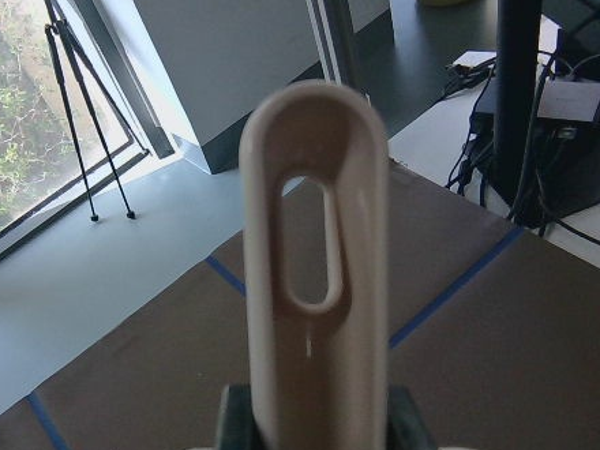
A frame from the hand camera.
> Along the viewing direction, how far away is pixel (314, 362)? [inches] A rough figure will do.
6 in.
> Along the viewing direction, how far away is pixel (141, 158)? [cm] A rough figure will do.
226 cm.
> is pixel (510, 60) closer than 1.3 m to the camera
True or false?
True.
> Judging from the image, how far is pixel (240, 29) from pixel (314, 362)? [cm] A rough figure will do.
183 cm.
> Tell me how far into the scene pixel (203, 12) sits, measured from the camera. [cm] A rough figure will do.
178 cm.
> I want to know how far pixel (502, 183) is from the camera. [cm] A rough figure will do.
75 cm.
